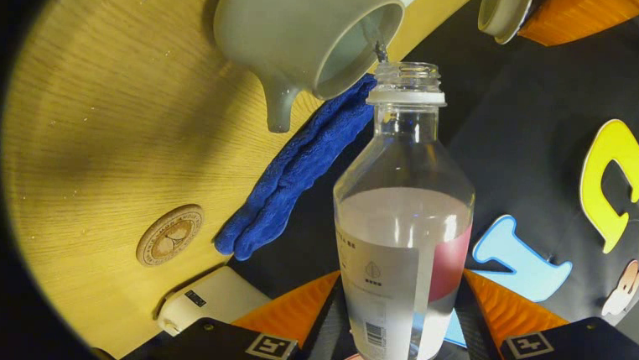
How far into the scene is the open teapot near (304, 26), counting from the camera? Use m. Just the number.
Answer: 0.09
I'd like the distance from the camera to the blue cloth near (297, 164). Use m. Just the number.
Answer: 0.35
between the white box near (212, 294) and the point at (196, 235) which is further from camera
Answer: white box near (212, 294)
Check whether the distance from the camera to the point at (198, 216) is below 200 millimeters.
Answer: No
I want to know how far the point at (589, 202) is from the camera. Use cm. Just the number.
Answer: 33
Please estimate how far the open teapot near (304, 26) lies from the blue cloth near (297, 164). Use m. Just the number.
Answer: 0.27
